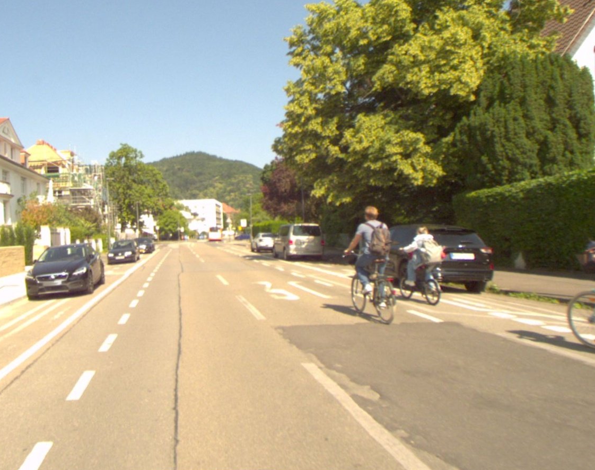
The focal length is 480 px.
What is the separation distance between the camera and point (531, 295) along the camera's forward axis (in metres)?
12.5

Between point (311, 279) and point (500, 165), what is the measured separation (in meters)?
7.29

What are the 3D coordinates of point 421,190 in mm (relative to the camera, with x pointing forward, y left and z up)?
(24017, -5080, 1988)

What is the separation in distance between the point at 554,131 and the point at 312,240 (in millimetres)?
10917

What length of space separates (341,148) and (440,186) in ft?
16.3

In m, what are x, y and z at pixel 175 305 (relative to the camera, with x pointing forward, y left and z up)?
(11.33, 3.01, -1.72)

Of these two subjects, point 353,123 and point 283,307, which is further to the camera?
point 353,123

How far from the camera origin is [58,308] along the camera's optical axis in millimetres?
10774

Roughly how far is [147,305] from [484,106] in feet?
45.8

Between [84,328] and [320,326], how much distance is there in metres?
4.24

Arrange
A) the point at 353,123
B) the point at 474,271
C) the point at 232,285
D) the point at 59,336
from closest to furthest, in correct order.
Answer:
1. the point at 59,336
2. the point at 474,271
3. the point at 232,285
4. the point at 353,123

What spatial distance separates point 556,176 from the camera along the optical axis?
59.3ft

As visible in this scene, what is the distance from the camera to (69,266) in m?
12.3

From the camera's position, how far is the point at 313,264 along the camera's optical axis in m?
23.4

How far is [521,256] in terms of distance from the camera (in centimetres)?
1743

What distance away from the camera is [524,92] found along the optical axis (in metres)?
18.1

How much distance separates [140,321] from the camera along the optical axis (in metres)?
8.98

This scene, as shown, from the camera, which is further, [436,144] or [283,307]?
[436,144]

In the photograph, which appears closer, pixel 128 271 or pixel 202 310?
pixel 202 310

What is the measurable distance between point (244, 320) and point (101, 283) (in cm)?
817

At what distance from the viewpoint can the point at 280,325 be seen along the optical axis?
8.42m

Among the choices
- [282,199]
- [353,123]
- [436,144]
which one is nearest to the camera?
[436,144]

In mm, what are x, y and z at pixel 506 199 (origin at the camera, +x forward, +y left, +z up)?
(17524, -6112, 1117)
